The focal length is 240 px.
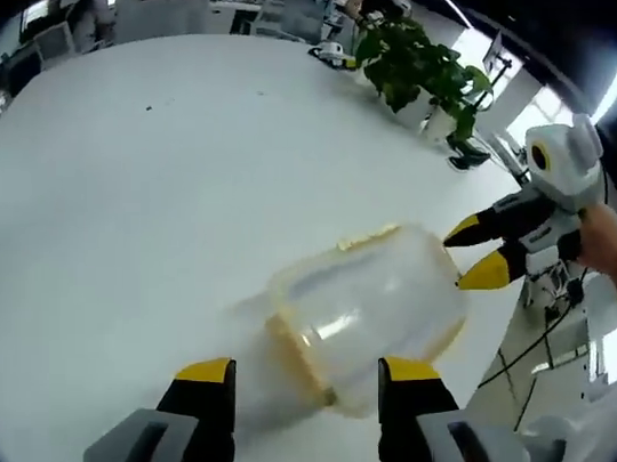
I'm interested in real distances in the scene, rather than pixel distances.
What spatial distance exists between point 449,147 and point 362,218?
1.707 feet

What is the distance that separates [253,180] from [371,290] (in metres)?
0.178

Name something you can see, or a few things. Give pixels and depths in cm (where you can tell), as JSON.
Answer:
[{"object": "clear plastic food container", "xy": [368, 310]}, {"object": "white table", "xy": [129, 200], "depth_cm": 20.2}, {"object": "green plant", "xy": [422, 70], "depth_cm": 41.1}]

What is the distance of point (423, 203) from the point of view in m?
0.368

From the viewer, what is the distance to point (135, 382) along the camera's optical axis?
0.122 m

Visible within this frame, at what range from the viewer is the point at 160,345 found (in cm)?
14.8

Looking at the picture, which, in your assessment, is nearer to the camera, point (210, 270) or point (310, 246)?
point (210, 270)

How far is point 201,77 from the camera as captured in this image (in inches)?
15.05

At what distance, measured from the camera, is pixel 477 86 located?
1.332ft

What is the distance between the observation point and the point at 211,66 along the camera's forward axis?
1.388 ft

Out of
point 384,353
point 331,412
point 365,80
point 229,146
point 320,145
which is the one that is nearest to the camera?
point 331,412

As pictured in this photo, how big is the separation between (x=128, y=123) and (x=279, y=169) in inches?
9.79

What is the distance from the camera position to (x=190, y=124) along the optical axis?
29.1 cm

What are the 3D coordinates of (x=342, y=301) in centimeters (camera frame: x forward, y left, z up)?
(22.4, -3.2, -6.8)

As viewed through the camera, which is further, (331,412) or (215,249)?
(215,249)

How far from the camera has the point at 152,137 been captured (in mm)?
257

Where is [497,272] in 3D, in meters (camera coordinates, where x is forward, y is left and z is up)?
(0.152, -0.154, -0.031)

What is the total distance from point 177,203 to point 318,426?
0.244 meters
